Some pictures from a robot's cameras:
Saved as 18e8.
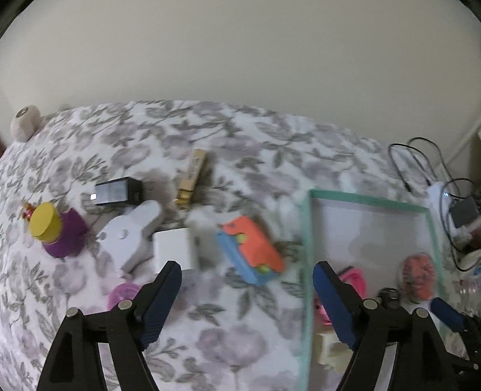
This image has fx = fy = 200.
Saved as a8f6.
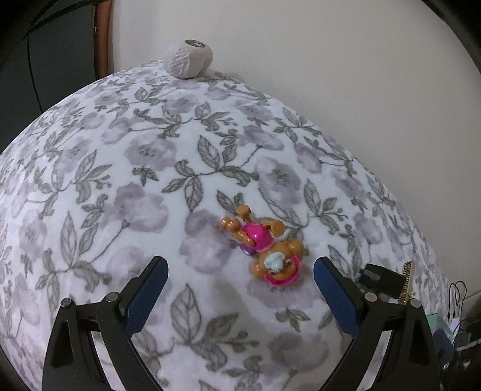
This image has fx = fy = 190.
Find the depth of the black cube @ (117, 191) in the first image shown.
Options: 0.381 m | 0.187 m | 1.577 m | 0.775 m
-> 0.187 m
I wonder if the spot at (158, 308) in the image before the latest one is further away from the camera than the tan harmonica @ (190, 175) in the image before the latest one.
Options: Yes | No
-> No
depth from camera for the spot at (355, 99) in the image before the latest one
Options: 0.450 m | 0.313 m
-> 0.313 m
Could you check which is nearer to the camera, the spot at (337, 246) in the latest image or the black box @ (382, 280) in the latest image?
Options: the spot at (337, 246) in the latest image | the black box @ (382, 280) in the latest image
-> the black box @ (382, 280) in the latest image
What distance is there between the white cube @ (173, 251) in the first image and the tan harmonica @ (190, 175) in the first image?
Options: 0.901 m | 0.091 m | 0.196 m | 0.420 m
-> 0.091 m
